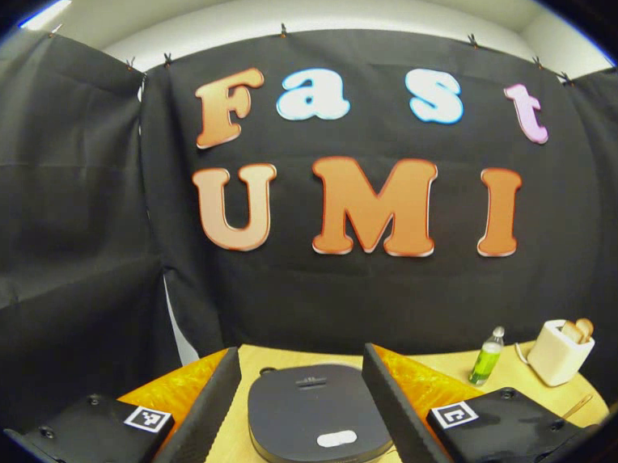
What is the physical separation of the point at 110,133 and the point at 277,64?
70.4 cm

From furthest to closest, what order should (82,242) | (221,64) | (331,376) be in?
(221,64)
(82,242)
(331,376)

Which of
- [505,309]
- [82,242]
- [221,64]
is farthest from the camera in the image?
[221,64]

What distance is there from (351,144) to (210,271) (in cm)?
76.6

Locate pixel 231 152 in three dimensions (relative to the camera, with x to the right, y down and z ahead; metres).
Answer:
(-0.265, -0.316, 0.832)

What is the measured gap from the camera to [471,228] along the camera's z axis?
2.313 feet

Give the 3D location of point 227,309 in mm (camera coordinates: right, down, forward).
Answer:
(-342, 373, 1009)

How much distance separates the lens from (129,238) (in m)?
0.807

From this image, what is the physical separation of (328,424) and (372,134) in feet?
2.676

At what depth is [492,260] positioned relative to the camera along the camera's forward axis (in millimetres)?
699

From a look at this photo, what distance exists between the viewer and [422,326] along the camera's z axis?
767 millimetres

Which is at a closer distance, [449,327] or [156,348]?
[449,327]

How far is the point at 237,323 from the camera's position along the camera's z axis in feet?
3.282

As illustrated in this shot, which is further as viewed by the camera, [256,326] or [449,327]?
[256,326]

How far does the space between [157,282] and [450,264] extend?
1.100m

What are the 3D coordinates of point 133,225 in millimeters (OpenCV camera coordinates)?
(-681, -36, 841)

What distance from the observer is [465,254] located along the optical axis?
0.717 m

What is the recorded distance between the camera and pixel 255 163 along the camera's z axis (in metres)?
0.817

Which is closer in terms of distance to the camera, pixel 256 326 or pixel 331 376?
pixel 331 376

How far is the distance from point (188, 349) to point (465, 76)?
174.1 cm

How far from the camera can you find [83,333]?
52.0cm

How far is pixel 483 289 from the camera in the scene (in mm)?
713

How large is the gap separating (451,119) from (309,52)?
565mm
